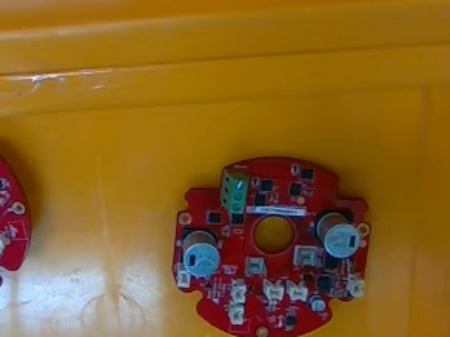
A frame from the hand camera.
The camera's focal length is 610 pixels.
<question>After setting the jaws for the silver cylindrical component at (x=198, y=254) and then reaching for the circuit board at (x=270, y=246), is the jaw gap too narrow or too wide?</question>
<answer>Too narrow.</answer>
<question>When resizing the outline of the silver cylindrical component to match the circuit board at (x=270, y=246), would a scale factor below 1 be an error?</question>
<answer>Yes.</answer>
